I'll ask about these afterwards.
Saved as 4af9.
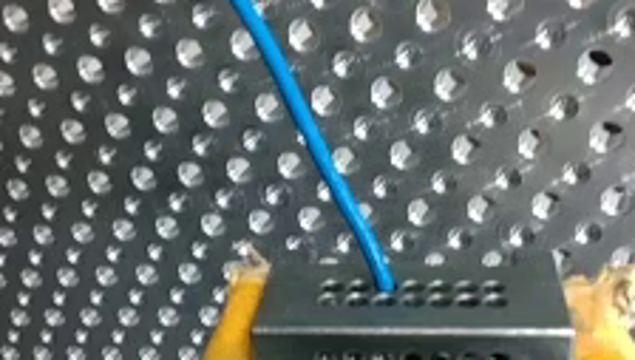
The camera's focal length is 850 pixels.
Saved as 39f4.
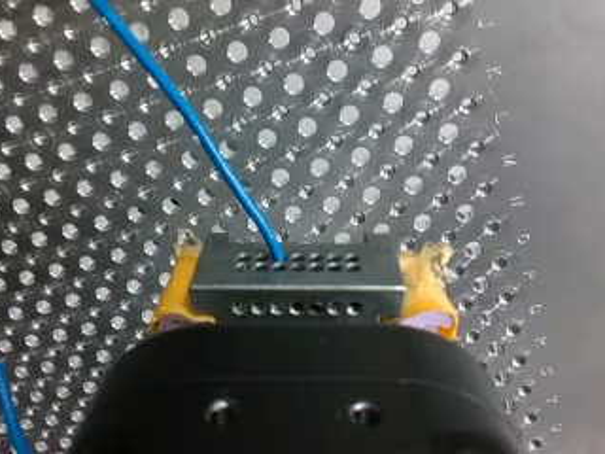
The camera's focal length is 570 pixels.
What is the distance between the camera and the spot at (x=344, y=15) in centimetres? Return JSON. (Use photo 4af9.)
{"result_cm": 24.1}
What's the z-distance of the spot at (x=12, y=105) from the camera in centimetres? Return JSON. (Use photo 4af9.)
{"result_cm": 31.8}
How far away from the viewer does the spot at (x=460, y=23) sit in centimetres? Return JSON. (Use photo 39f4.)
{"result_cm": 25.9}
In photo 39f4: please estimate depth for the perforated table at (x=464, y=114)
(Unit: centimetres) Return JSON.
{"result_cm": 27.4}
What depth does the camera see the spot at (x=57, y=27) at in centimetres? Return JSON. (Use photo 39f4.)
{"result_cm": 26.4}
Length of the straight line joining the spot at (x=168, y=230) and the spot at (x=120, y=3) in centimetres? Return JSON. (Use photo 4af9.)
{"result_cm": 8.3}
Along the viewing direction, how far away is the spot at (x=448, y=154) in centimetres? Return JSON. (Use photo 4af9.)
{"result_cm": 24.9}
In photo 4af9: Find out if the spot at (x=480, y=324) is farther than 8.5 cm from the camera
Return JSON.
{"result": true}
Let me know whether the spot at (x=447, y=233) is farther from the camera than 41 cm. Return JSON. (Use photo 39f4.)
{"result": false}
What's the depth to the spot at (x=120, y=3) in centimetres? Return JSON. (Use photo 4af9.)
{"result_cm": 27.8}
